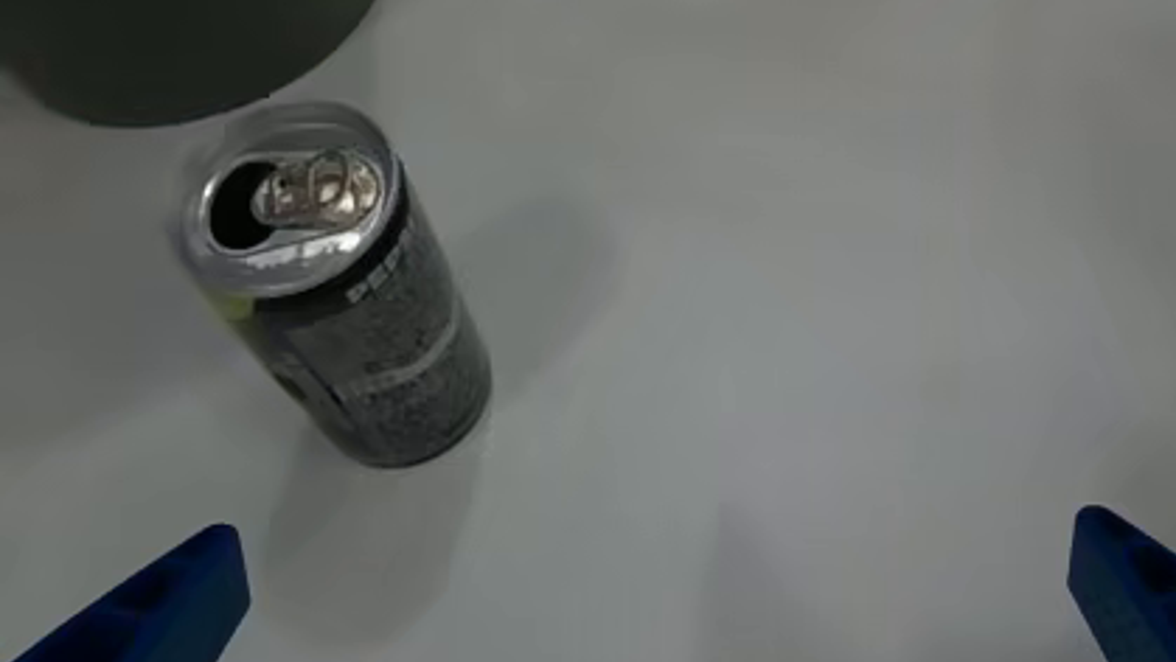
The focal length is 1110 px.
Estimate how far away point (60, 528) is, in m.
0.315
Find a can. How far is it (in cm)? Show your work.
Location: (315, 242)
Endpoints: (250, 350), (427, 226)
Span in pixels = sqrt((427 - 250)**2 + (350 - 226)**2) = 216 px
True span ~ 4.9 cm
Depth = focal length * true span / span in pixels = 1110 * 4.9 / 216 = 25.2 cm
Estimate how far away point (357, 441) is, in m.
0.300
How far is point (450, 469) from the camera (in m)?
0.317
